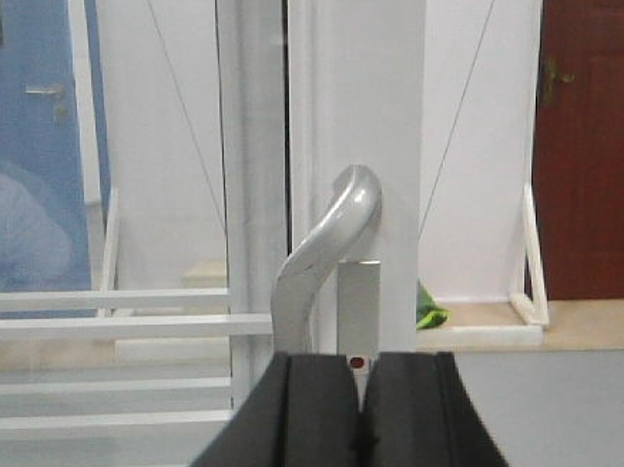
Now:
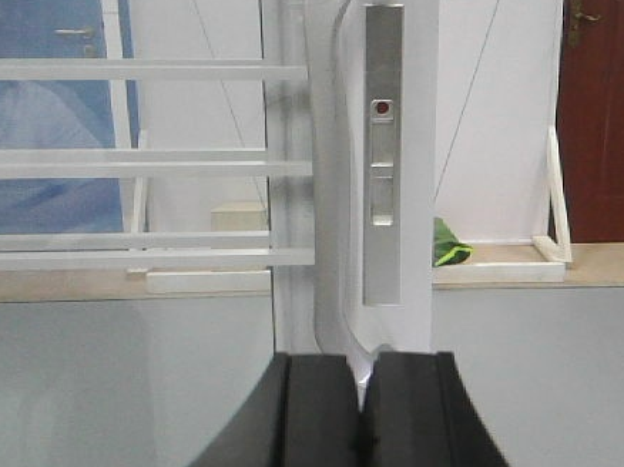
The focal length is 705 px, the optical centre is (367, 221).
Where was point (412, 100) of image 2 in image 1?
hidden
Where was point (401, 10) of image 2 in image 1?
[374, 268]
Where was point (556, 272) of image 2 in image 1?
[533, 336]
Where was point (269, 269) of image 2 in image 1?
out of view
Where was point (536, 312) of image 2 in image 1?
[514, 381]
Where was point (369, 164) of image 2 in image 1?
hidden
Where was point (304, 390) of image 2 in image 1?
on the gripper
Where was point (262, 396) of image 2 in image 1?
on the gripper
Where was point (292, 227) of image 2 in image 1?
out of view
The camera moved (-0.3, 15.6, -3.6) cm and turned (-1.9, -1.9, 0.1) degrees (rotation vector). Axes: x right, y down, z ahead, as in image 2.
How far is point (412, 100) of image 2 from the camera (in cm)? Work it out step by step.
In image 1: hidden, so can't triangulate
Depth ≈ 47.8 cm
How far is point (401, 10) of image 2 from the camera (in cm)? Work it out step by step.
In image 1: (374, 268)
Lens distortion: small
Corrected for the turn = (374, 268) rotated by (1.9, 1.9, -0.1) degrees = (397, 245)
Disparity in y = 245 - 10 = 235 px
Pixels from centre = 245 - 221 = 24 px
Depth = (focal length · move down - pixels from centre · move ahead) / disparity = (705 · 15.6 - 24 · (-3.6)) / 235 = (10998 - (-86.4)) / 235 = 11084.4 / 235 = 47.2 cm
